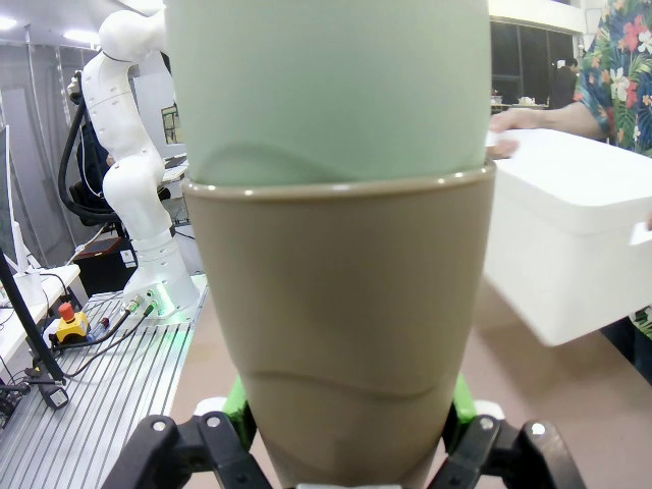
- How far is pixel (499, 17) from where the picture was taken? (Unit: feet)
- 16 ft.
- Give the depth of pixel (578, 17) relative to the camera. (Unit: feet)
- 15 ft.
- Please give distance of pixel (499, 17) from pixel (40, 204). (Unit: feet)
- 25 ft.
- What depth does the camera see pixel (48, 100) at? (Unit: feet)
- 11 ft.
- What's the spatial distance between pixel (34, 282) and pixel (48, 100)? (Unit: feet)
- 14 ft.
